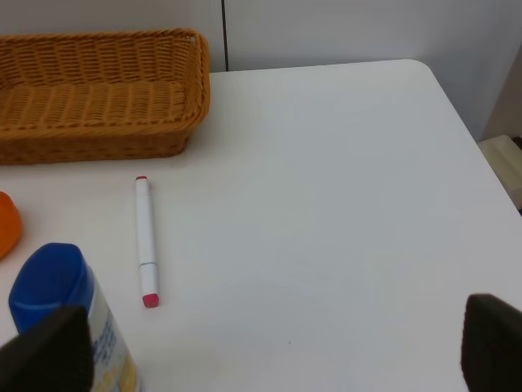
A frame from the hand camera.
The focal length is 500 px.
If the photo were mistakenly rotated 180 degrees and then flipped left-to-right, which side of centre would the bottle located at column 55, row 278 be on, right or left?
Left.

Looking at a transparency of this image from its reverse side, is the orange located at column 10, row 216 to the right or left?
Right.

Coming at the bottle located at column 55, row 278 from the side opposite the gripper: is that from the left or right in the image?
Left.

